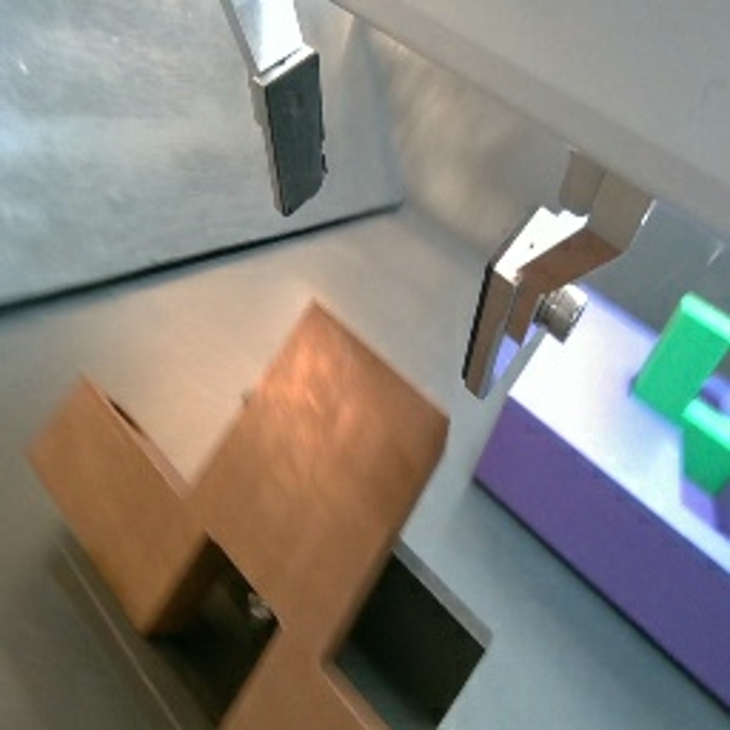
Depth-wise, how much farther is the spot at [645, 614] than the spot at [317, 152]? Say it as you would aloud.
Seven centimetres.
So is the spot at [517, 554] further from the camera than 40 centimetres, would you say? Answer yes or no.
No.
Let me know the depth of the spot at [417, 551]. Say it as you would aloud.
Twenty-three centimetres.
